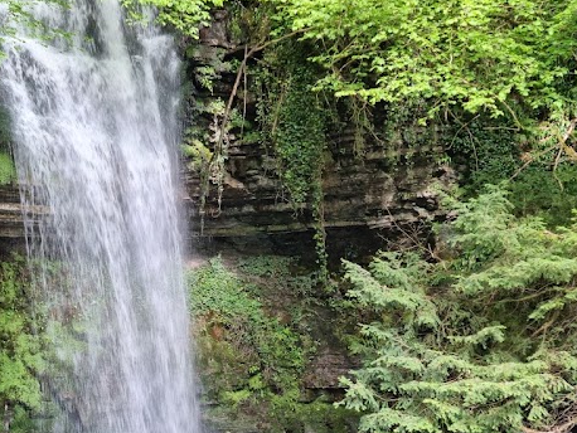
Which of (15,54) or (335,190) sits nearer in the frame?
(15,54)

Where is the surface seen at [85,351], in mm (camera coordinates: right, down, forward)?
(-2864, 1907, 8897)

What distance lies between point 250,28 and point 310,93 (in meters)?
1.59

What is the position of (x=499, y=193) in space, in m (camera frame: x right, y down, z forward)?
(2.53, -0.24, 8.98)

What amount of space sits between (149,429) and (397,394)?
3.47 metres

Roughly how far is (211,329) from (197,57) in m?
4.45

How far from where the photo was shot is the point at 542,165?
9.71m

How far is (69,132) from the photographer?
9.26m

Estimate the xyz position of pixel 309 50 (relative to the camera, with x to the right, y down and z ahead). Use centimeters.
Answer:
(24, -256, 1106)

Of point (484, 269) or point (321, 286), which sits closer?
point (484, 269)

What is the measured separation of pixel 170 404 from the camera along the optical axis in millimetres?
9496

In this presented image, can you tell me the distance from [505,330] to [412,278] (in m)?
1.28

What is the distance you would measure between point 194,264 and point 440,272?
3.89 m

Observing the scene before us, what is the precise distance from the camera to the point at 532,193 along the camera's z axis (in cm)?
957

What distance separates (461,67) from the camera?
948 centimetres

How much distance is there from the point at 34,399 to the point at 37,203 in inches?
104

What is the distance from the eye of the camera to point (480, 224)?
8624mm

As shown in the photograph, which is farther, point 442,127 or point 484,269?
point 442,127

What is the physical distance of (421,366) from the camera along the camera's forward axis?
8129 mm

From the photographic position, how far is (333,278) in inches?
437

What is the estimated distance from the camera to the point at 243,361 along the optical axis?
34.4 feet
